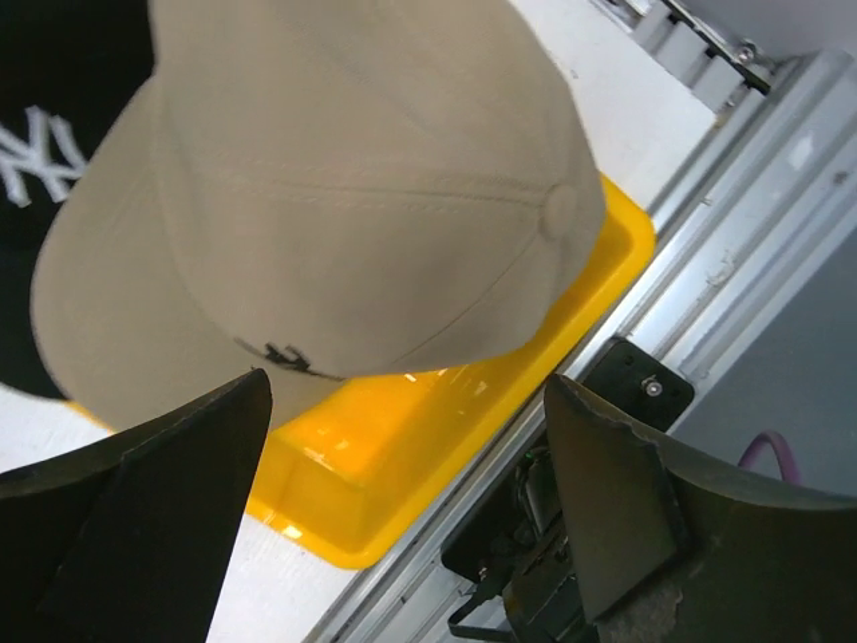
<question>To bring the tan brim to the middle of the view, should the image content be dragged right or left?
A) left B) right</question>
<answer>B) right</answer>
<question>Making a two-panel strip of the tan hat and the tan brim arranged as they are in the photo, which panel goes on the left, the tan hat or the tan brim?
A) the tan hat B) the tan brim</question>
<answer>B) the tan brim</answer>
